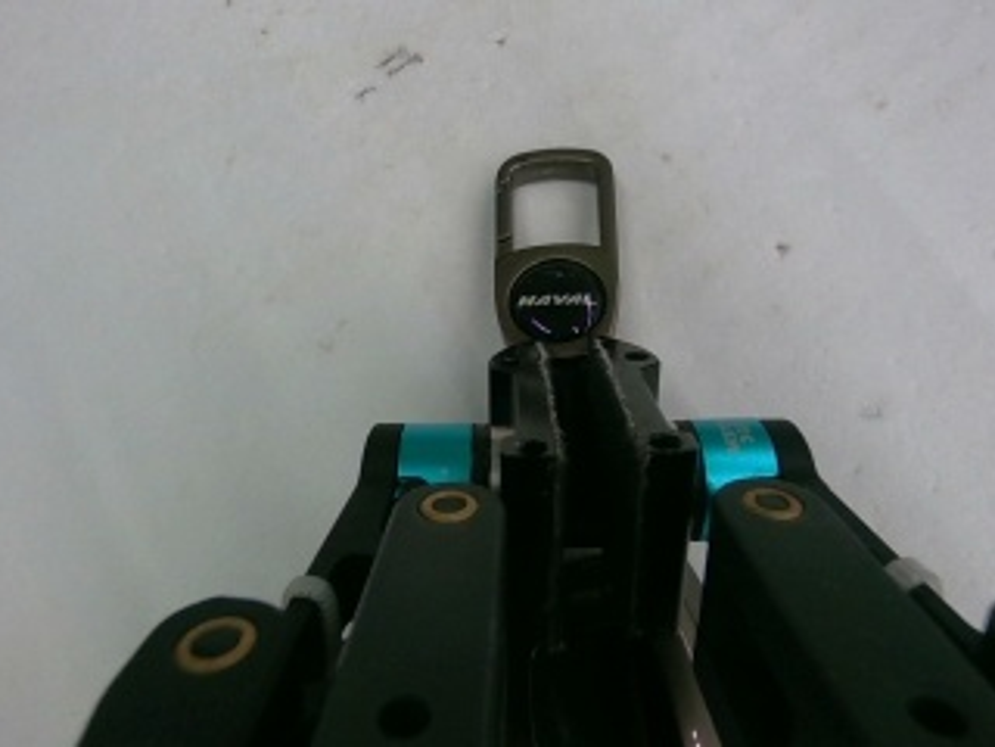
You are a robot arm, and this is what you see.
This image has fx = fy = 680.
Query: I'm curious how wide the round black badge at pixel (558, 297) is. Use cm. Number only.
Result: 1.3
